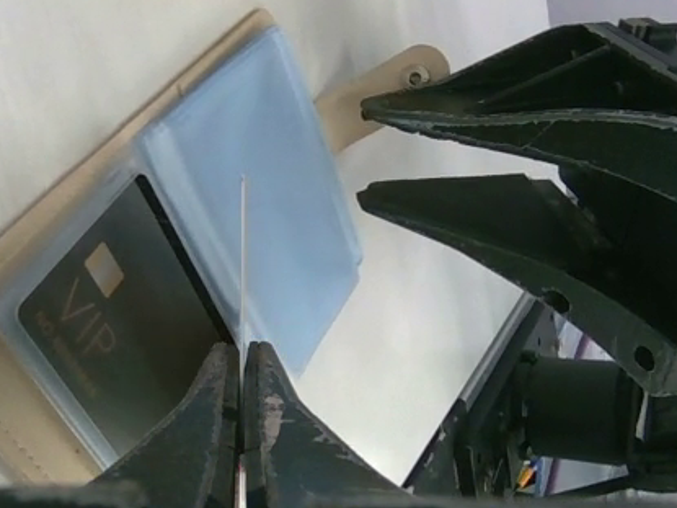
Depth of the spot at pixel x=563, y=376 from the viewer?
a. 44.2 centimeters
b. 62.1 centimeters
a
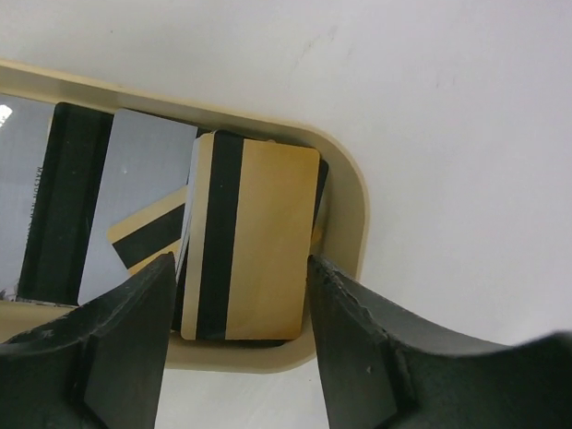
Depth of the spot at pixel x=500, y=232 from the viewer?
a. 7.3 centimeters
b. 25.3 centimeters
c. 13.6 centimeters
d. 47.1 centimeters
b
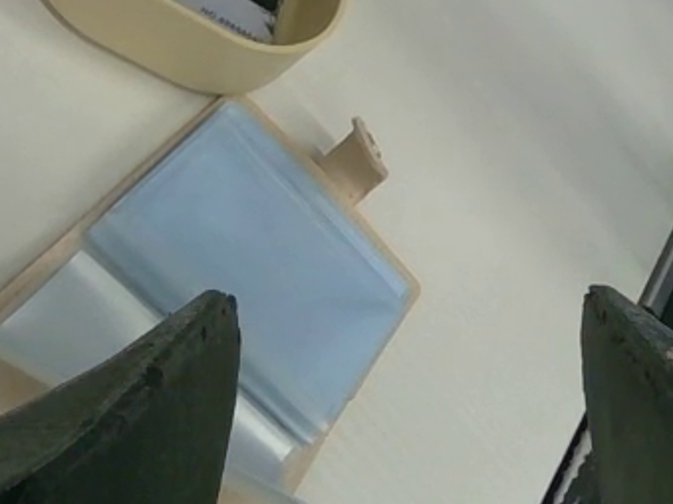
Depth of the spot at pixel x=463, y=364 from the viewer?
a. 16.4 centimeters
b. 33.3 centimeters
b
